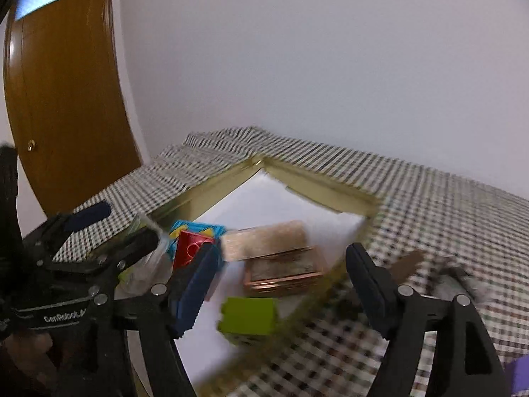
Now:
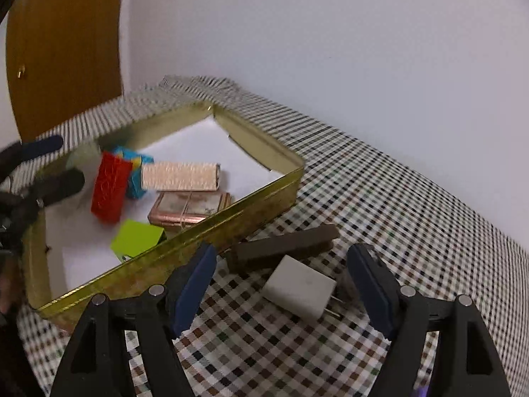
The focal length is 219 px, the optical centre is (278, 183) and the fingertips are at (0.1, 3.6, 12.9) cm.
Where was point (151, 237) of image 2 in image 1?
[266, 312]
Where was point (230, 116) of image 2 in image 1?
[283, 167]
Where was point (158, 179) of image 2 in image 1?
[243, 248]
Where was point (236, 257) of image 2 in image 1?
[350, 304]
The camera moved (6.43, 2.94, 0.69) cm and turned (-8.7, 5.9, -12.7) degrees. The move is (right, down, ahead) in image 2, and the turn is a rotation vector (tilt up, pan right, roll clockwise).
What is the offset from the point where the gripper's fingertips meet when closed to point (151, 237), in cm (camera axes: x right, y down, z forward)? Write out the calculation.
Same point in image 1: (266, 312)
Lens distortion: too large to triangulate
Depth ≈ 17.9 cm
Right of the camera ≈ -12.1 cm
Down from the camera ≈ 5.2 cm
From the fingertips = (right, down, depth) - fingertips = (-12.1, 5.2, 17.9) - (0.1, 3.6, 12.9) = (-12.2, 1.6, 5.0) cm
Between the fingers? no
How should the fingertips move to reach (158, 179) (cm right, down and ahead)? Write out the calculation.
Same point in image 1: (243, 248)
Lens distortion: too large to triangulate
Depth ≈ 22.8 cm
Right of the camera ≈ -14.0 cm
Down from the camera ≈ -0.5 cm
From the fingertips = (right, down, depth) - fingertips = (-14.0, -0.5, 22.8) - (0.1, 3.6, 12.9) = (-14.1, -4.1, 9.9) cm
Between the fingers? no
